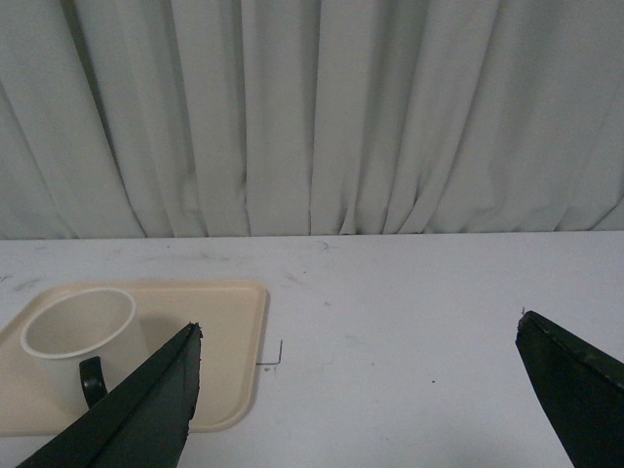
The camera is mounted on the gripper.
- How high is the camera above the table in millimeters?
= 335
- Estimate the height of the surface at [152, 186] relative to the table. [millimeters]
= 102
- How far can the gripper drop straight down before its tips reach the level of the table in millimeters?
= 264
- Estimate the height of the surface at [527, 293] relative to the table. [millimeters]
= 0
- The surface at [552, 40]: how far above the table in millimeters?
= 299
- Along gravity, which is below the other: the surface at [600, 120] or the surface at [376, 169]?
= surface at [376, 169]
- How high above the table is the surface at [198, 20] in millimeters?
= 325
